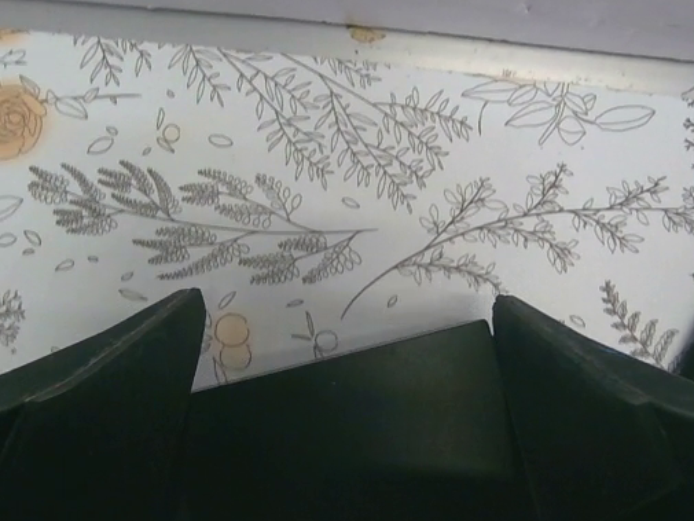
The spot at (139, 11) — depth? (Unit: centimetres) Approximately 18.6cm
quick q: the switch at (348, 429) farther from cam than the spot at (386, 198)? No
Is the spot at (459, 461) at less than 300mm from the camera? Yes
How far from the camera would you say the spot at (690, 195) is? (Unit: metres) Approximately 0.171m
